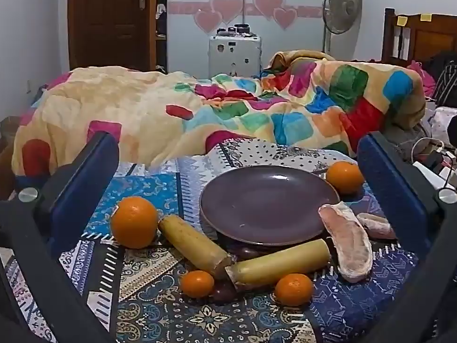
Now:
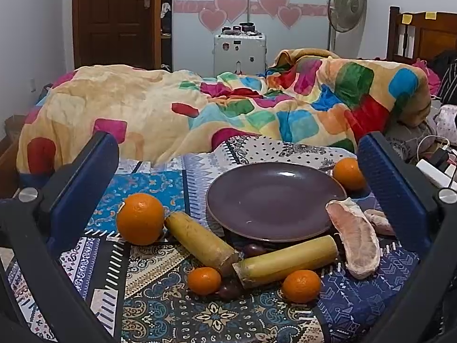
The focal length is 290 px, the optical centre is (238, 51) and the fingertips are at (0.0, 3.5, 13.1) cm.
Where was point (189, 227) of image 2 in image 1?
[183, 230]
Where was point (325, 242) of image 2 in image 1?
[318, 246]
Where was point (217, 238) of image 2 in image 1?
[210, 241]
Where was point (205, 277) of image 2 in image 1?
[199, 281]
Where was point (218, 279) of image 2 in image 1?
[211, 283]
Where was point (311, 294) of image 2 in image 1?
[303, 297]
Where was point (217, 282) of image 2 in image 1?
[210, 285]
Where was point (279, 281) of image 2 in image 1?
[272, 284]
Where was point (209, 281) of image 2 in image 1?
[202, 284]
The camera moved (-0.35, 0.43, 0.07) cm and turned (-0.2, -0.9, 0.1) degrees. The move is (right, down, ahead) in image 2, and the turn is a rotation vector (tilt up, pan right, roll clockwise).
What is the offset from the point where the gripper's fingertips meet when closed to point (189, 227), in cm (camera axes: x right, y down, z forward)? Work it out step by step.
Match in image 1: (183, 230)
Lens distortion: too large to triangulate
Depth ≈ 28.0 cm
Right of the camera ≈ -5.5 cm
Down from the camera ≈ 19.8 cm
From the fingertips = (right, down, depth) - fingertips = (-5.5, 19.8, 28.0) - (0.0, 3.5, 13.1) = (-5.5, 16.3, 14.9) cm
Between the fingers? no
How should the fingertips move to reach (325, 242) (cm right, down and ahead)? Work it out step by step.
Match in image 1: (318, 246)
Lens distortion: too large to triangulate
Depth ≈ 24.7 cm
Right of the camera ≈ 9.2 cm
Down from the camera ≈ 20.2 cm
From the fingertips = (right, down, depth) - fingertips = (9.2, 20.2, 24.7) - (0.0, 3.5, 13.1) = (9.2, 16.7, 11.6) cm
Between the fingers? no
